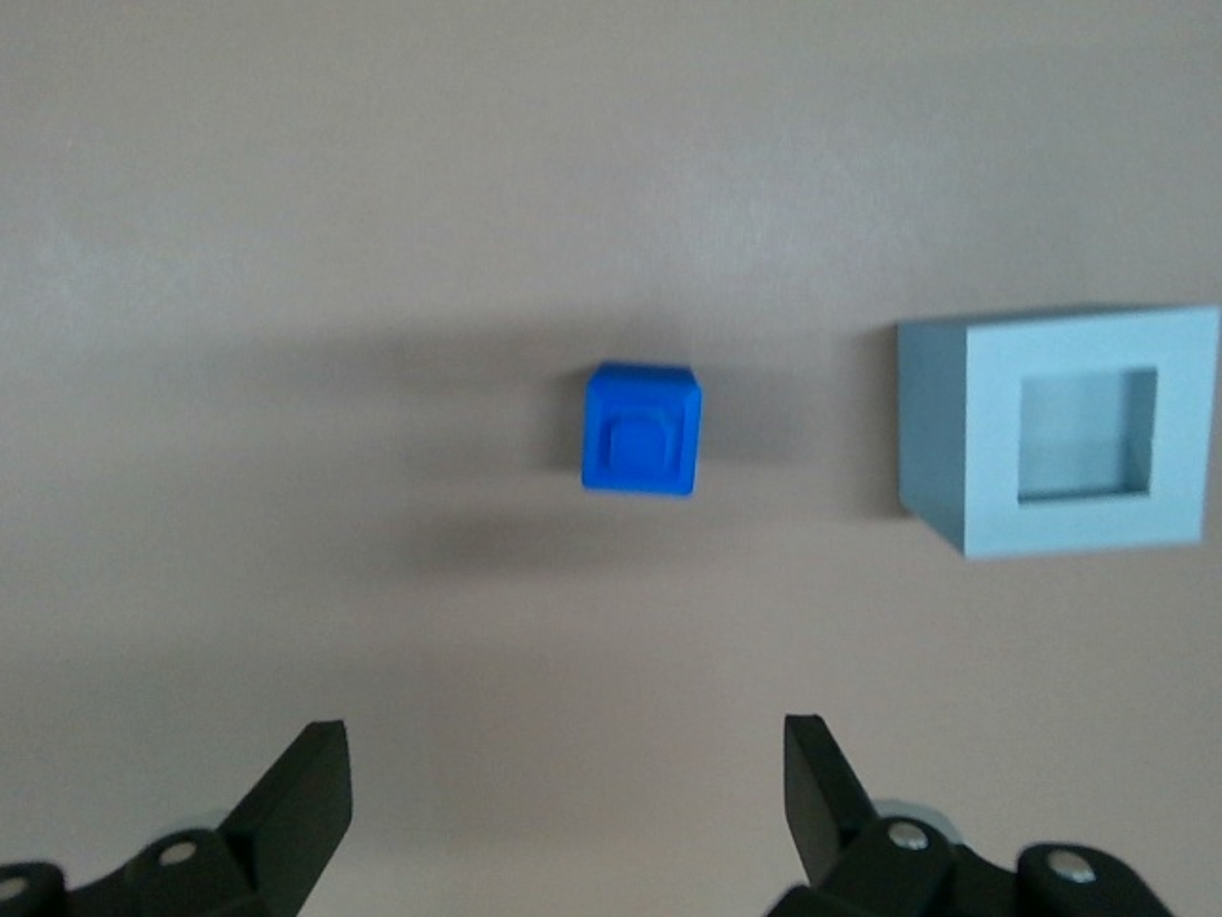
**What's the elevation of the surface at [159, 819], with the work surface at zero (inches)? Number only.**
0.0

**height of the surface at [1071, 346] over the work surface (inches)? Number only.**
3.2

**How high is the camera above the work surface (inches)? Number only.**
14.0

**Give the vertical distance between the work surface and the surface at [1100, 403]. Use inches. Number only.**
2.9

